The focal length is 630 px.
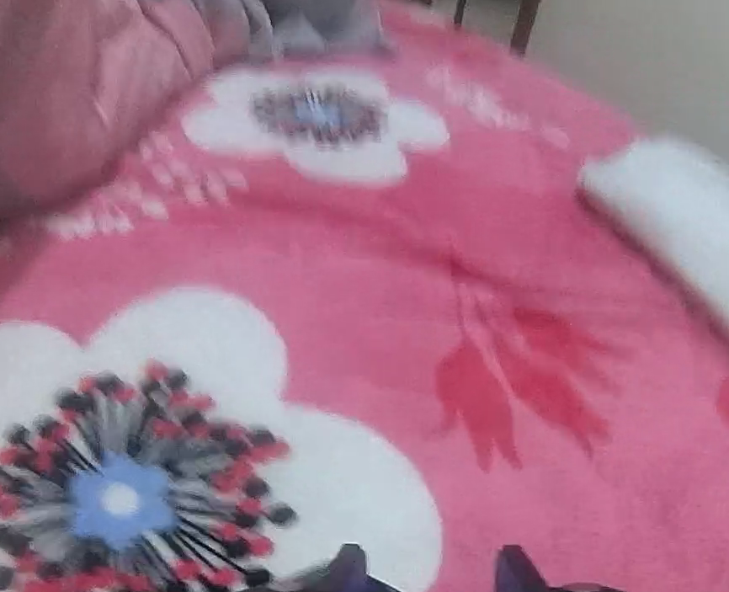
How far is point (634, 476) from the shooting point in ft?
0.85

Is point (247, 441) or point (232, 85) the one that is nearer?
point (247, 441)

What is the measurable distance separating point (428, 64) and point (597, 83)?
3.635 ft

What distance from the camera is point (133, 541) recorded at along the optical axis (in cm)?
20.7

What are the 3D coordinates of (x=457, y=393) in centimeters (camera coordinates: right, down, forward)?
(4.3, 4.5, 28.8)

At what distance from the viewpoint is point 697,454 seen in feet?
0.90

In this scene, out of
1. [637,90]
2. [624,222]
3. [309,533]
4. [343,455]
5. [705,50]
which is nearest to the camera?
[309,533]

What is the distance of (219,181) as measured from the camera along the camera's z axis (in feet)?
1.34

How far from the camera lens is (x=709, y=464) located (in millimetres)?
270

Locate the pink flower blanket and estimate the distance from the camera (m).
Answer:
(593,258), 0.404 m

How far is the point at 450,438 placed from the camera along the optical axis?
265 mm

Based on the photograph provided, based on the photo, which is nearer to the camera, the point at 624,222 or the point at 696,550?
the point at 696,550

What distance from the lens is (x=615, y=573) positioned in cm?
21.7

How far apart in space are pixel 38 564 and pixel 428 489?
15.7 cm

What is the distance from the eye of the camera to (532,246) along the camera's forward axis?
401mm

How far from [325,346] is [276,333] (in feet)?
0.08

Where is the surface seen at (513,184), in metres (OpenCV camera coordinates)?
(0.113, -0.089, 0.472)

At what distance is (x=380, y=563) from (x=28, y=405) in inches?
6.67
